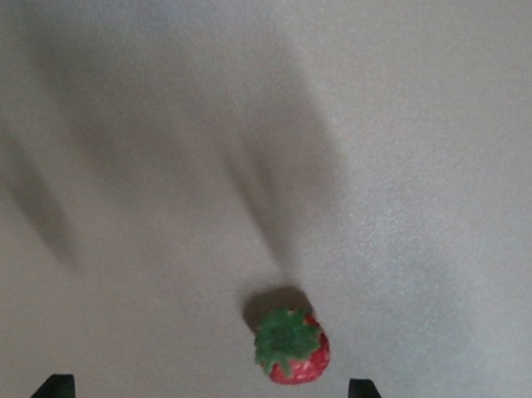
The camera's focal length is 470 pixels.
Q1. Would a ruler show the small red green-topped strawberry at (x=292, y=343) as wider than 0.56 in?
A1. Yes

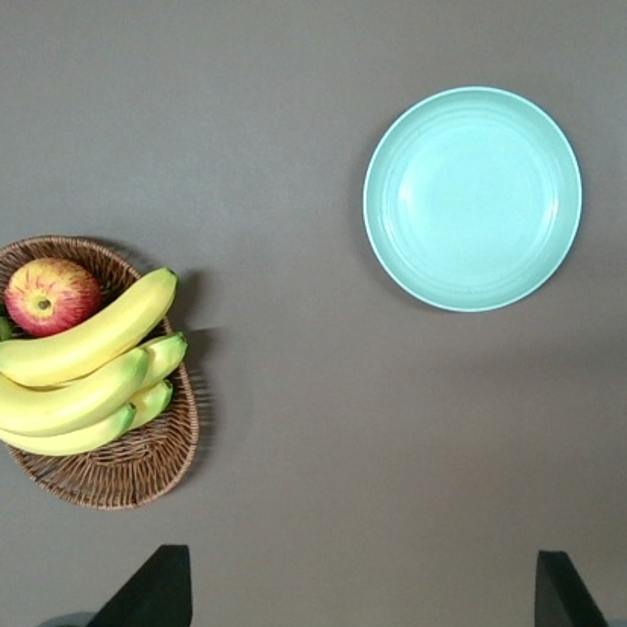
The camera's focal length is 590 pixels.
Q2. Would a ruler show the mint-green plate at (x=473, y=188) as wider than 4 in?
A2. Yes

